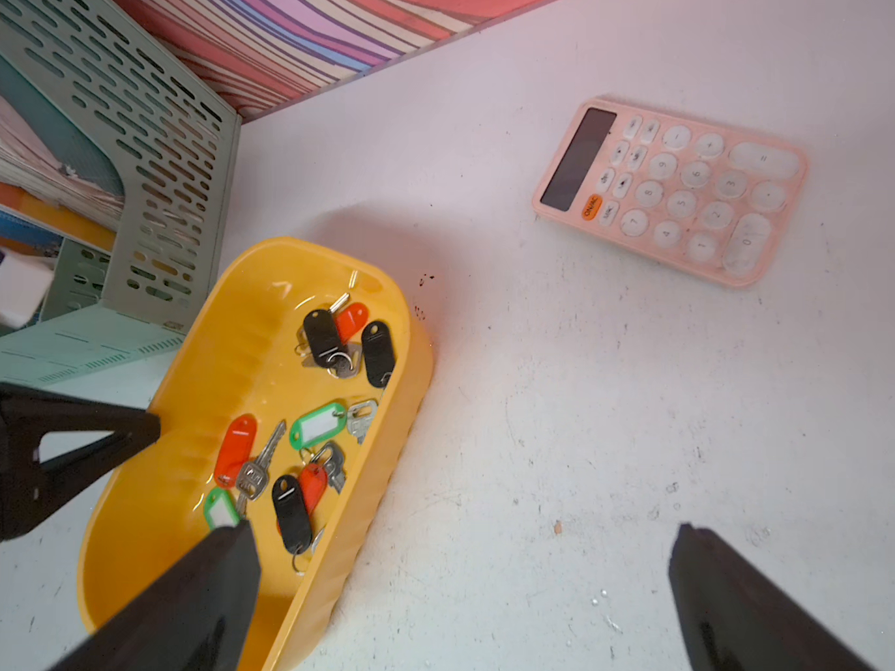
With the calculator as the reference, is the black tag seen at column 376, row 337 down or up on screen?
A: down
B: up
A
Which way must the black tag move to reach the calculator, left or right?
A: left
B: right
B
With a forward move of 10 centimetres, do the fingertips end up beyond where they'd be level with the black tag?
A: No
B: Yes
A
